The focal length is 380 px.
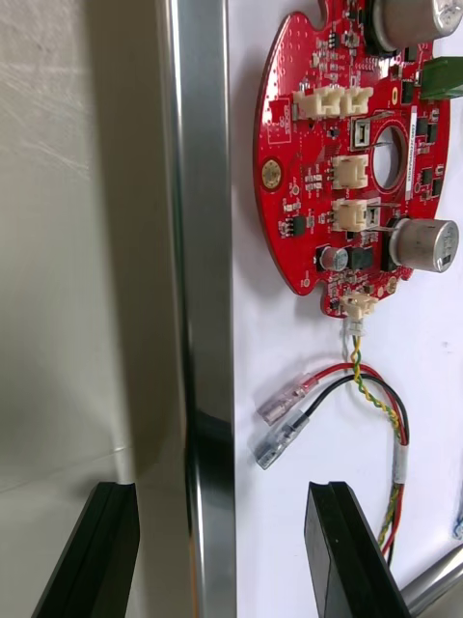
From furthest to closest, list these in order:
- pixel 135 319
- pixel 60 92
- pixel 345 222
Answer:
pixel 345 222 → pixel 135 319 → pixel 60 92

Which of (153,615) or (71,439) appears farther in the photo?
(153,615)

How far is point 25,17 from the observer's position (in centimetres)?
7.0

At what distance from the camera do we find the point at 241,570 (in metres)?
0.154

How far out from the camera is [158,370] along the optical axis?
0.106m

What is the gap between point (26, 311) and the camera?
0.084m

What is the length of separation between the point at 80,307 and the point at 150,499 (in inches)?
2.61

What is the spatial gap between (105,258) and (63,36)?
4.5 centimetres

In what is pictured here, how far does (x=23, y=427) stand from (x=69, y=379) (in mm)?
16

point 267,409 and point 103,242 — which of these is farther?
point 267,409

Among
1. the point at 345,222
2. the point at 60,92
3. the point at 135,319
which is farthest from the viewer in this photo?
the point at 345,222

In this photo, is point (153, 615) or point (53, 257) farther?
point (153, 615)

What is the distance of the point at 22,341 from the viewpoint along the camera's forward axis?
8.5cm

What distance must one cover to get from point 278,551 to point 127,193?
0.530ft

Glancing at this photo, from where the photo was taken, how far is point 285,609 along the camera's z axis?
182 millimetres

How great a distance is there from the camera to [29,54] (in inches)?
2.83

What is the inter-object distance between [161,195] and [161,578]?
12.6 cm

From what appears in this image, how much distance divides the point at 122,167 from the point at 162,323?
0.040 meters

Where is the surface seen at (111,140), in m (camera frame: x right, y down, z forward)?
(-0.025, -0.037, 0.083)

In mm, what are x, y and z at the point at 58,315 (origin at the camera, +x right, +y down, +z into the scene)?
(-38, 2, 88)

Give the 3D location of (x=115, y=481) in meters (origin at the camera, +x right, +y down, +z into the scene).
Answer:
(-0.031, 0.050, 0.109)

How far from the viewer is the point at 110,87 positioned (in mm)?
80

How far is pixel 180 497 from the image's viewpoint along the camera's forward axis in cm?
12.3
